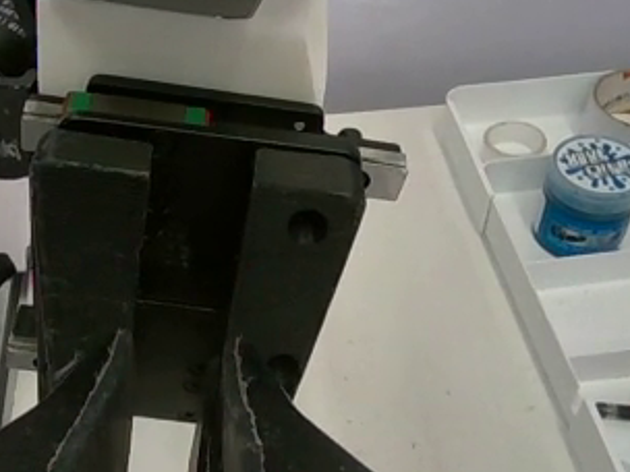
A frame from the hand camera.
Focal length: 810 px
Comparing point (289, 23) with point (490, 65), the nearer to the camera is point (289, 23).
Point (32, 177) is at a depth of 145 mm.
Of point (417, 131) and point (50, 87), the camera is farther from point (417, 131).
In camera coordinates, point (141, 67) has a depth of 160 mm.
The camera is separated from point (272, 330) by 166 mm.
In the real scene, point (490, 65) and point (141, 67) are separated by 669 mm, point to point.
